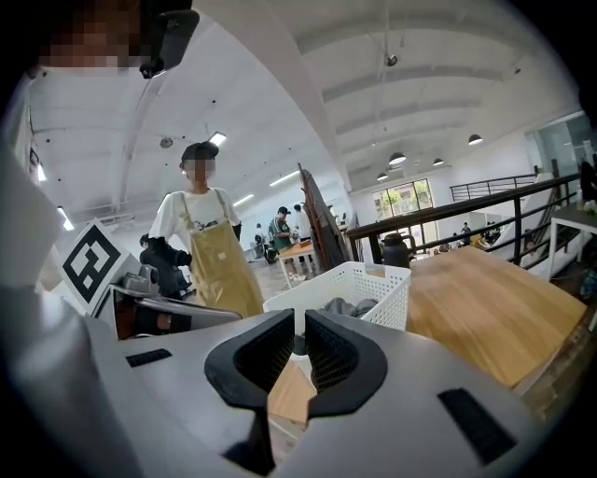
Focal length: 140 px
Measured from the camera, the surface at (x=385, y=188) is 223.1 in away.
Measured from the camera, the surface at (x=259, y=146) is 132.7 in away.
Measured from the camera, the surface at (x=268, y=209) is 221.3 in away.
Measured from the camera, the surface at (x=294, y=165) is 192.6 in away.
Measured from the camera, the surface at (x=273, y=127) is 110.9 in away.
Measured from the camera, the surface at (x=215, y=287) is 24.4 in away.
